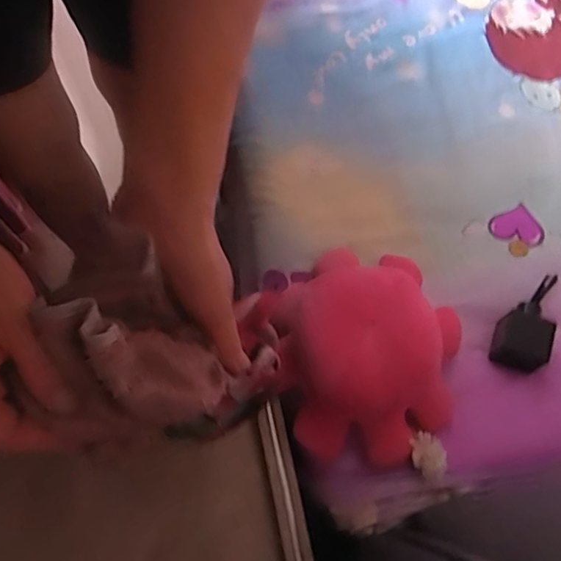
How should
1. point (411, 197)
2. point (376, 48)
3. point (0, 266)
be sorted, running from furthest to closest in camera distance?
1. point (376, 48)
2. point (411, 197)
3. point (0, 266)

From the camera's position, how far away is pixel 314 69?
67.6 cm

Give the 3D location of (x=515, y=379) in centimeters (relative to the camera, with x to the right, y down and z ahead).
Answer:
(24.2, 10.3, 57.1)

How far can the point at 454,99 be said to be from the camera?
674 millimetres

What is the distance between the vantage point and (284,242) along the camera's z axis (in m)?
0.602

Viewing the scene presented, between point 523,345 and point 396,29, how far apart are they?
419mm

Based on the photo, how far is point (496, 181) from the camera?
2.119ft

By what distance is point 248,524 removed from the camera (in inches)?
20.17

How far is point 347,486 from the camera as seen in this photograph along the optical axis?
49.4 centimetres

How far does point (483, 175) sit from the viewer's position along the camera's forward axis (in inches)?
25.50

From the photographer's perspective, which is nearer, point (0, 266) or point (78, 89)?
point (0, 266)

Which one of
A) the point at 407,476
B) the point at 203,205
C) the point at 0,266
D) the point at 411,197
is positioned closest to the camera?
the point at 0,266

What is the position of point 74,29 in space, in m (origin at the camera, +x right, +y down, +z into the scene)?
(-0.236, -0.287, 0.629)

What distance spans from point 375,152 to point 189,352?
0.411 meters

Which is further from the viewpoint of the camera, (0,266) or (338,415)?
(338,415)

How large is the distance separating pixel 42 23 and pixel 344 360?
0.480 m

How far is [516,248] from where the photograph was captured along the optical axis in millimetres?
618

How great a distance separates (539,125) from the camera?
0.679 meters

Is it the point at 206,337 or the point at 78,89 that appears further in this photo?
the point at 78,89

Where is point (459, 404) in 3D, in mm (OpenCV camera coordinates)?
(175, 121, 539)

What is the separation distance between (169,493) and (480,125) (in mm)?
541

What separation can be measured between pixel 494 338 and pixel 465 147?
23.2 centimetres

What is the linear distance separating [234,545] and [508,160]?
1.704ft
